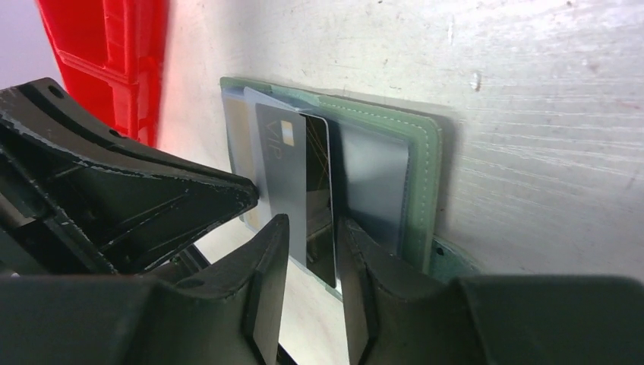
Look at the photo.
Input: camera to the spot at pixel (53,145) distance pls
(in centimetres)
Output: Close to 13.6 centimetres.
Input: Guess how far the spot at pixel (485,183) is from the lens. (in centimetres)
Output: It's 9.6 centimetres away.
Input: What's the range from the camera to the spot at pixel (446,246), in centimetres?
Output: Looks like 11.3 centimetres.
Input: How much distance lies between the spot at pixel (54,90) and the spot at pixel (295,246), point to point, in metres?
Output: That's roughly 0.144 metres.
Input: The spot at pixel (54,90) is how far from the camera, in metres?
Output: It's about 0.162 metres away.
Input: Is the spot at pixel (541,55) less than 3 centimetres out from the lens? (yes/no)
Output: no
